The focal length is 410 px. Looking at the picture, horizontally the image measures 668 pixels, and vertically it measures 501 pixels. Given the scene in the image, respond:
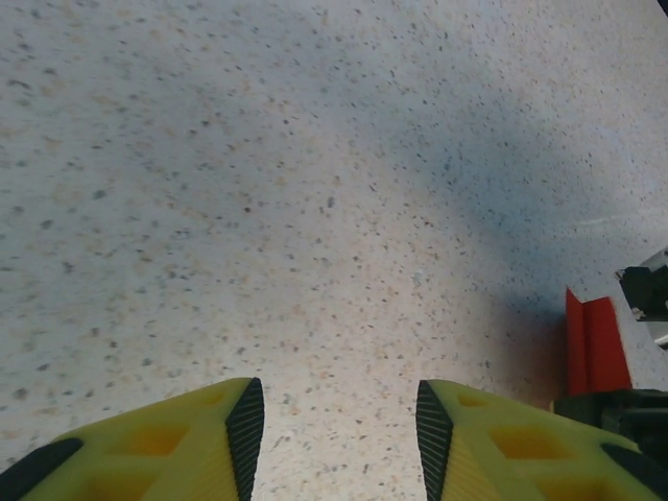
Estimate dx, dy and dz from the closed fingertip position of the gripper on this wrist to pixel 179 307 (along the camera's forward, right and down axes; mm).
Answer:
(59, -60, -13)

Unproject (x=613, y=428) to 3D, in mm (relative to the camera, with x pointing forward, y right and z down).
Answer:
(169, 117, 75)

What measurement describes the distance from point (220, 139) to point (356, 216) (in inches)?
2.85

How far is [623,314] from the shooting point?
1.093 ft

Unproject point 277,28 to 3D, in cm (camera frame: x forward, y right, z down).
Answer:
(18.7, -2.6, -10.3)

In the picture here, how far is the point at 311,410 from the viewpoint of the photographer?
176mm

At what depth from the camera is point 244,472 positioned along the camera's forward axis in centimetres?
8.5

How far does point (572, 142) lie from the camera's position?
12.47 inches

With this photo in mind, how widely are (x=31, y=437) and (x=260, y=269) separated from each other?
9.3 cm

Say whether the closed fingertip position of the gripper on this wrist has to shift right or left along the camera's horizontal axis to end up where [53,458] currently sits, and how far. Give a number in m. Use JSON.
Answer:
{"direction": "left", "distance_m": 0.042}

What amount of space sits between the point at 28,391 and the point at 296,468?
103mm

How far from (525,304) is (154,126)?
0.237 metres

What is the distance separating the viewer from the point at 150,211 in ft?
0.494

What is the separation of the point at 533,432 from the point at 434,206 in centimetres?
17.1

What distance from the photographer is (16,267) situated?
128 millimetres

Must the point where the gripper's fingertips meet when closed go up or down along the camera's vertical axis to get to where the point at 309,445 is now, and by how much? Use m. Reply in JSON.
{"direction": "down", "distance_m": 0.050}

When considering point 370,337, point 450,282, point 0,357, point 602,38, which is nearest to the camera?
point 0,357

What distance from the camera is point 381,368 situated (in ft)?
0.650

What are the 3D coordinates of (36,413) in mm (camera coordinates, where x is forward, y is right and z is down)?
(127, -94, 52)

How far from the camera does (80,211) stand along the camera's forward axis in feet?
0.455

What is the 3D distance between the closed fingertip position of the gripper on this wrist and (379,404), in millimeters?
112

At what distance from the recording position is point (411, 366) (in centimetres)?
20.8

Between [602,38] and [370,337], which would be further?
[602,38]

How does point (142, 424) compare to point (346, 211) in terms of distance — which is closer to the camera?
point (142, 424)

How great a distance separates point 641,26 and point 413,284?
41.7cm

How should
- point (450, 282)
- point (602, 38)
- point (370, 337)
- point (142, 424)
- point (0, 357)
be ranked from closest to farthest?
point (142, 424)
point (0, 357)
point (370, 337)
point (450, 282)
point (602, 38)
